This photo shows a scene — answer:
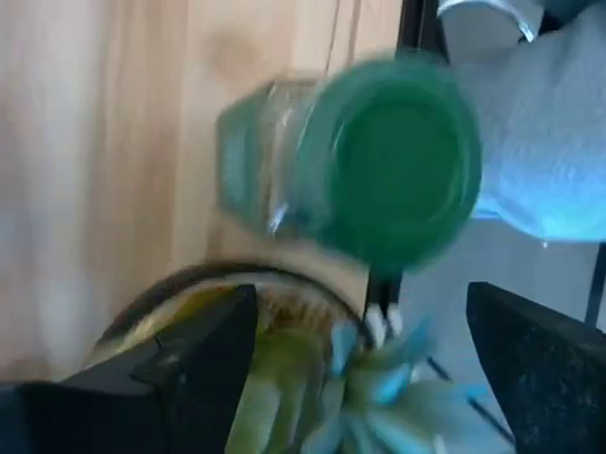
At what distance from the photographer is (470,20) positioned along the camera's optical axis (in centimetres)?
21.1

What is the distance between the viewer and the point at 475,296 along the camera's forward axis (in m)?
0.10

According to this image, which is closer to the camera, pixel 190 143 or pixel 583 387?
pixel 583 387

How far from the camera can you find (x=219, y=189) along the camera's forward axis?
18.0cm

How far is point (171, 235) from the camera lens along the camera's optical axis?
176 millimetres

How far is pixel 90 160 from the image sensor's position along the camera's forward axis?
0.16 metres

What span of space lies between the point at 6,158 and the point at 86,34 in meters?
0.05

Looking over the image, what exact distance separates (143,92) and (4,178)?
0.194 ft

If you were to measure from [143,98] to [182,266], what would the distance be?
0.07 m

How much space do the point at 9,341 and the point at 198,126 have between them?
0.11 meters

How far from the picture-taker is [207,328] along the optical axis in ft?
0.25

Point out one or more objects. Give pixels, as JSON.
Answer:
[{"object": "green-topped jar", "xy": [379, 164]}, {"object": "green plant", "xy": [316, 377]}]

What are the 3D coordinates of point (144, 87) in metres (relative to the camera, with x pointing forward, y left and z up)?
(0.163, 0.062, 0.055)

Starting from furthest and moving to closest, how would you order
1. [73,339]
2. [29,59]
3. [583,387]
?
[73,339] → [29,59] → [583,387]

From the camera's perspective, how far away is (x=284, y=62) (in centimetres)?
18.0

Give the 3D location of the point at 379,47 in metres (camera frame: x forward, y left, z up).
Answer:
(0.195, -0.037, 0.086)

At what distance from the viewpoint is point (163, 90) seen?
0.17 metres
